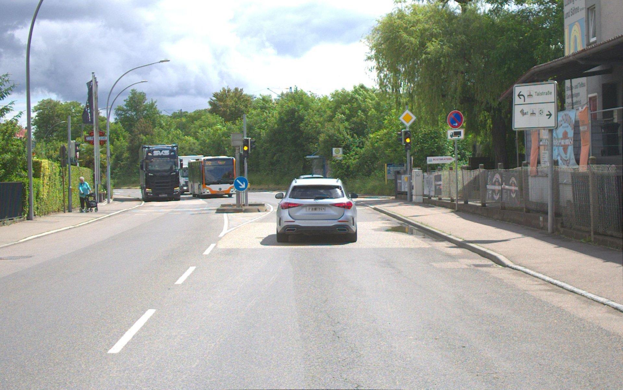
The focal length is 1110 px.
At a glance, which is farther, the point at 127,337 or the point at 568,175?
the point at 568,175

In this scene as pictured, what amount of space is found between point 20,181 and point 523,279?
26.4m

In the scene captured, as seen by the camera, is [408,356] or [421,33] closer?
[408,356]

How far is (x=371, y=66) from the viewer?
5616cm

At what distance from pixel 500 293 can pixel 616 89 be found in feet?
83.6

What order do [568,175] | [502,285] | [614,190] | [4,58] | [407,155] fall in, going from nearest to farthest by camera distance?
1. [502,285]
2. [614,190]
3. [568,175]
4. [4,58]
5. [407,155]

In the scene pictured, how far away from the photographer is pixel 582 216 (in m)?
22.9

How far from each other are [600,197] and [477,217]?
11.7m

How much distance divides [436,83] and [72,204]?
17.8 m

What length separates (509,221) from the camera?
30.3m

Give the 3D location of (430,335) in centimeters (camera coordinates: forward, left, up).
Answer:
(1084, -118, -140)

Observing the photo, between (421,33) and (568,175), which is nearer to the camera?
(568,175)

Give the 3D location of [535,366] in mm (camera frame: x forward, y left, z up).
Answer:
(9134, -1859, -1430)

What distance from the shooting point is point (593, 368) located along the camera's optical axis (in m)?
9.09

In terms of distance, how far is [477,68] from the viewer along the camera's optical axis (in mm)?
53150

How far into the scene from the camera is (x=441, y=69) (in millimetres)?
52589

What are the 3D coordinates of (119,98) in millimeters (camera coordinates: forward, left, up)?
(68155, 11642, 5598)

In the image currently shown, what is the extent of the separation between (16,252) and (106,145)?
52800 millimetres

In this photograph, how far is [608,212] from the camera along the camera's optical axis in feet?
69.3

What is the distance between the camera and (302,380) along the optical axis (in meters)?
8.42

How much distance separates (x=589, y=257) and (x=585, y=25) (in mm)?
24884

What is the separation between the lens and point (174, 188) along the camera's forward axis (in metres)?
77.7

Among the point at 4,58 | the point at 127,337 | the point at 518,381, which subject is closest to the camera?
the point at 518,381
